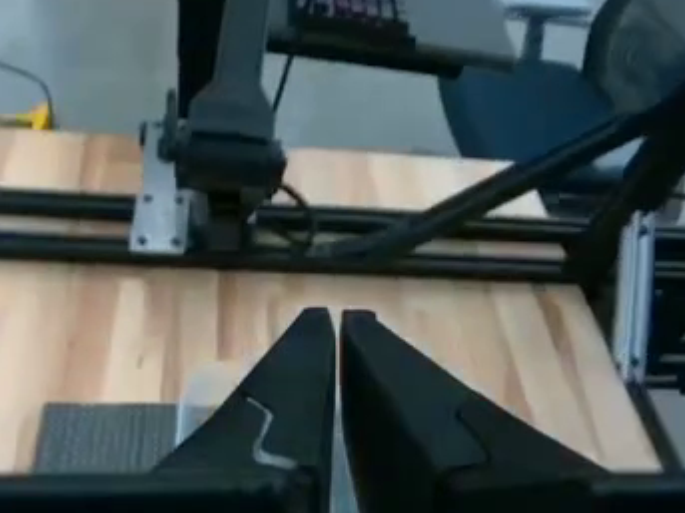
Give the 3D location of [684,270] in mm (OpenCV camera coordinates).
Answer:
(343, 13, 691)

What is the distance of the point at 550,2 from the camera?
5.562ft

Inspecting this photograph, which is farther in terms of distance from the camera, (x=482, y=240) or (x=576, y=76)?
(x=576, y=76)

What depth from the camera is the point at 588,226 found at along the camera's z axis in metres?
0.640

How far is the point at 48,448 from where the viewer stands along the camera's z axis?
458mm

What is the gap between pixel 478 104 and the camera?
148.0cm

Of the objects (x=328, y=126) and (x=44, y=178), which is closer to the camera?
(x=44, y=178)

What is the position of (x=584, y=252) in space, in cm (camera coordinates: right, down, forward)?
(23.2, -0.5, 65.4)

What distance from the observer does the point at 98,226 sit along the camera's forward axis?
1.936 ft

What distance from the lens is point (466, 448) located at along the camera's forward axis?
64 mm

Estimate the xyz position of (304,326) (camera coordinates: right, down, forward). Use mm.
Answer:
(-6, 10, 98)

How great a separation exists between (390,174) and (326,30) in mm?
197

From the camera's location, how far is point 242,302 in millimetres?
578

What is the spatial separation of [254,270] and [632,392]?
353 mm

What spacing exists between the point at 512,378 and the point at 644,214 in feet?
0.615

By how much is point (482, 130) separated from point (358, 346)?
1.392 metres

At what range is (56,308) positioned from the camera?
532 millimetres

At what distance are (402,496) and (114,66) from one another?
7.478 ft

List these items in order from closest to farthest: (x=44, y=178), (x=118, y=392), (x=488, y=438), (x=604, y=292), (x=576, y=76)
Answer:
1. (x=488, y=438)
2. (x=118, y=392)
3. (x=44, y=178)
4. (x=604, y=292)
5. (x=576, y=76)

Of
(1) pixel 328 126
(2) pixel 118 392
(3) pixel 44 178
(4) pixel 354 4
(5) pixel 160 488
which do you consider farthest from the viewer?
(1) pixel 328 126

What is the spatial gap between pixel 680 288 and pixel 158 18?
216.2 centimetres

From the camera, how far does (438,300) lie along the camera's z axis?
0.628 meters

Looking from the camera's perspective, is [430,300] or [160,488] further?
[430,300]
